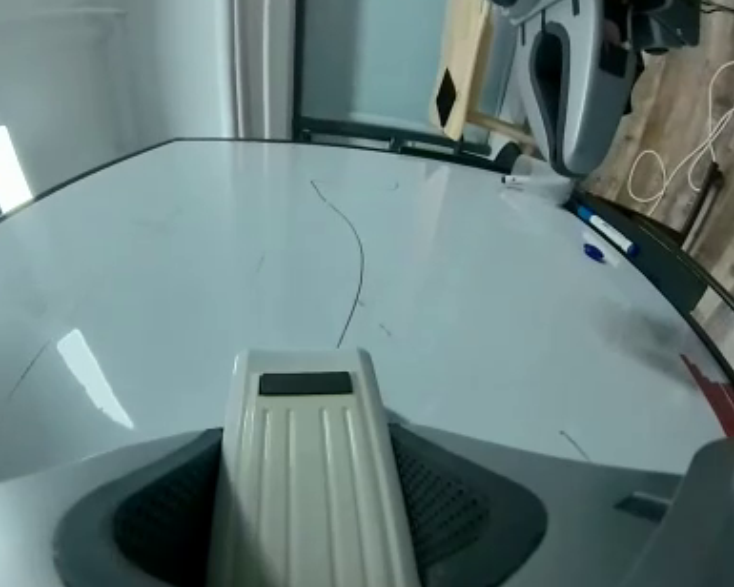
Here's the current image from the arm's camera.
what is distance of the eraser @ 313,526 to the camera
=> It's about 6.3 centimetres away.
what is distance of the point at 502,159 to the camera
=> It's about 146.2 centimetres away.
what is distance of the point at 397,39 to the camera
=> It's about 183.7 centimetres away.
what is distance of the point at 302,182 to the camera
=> It's about 37.4 centimetres away.
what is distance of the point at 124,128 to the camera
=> It's about 166.6 centimetres away.
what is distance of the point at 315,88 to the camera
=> It's about 208.5 centimetres away.
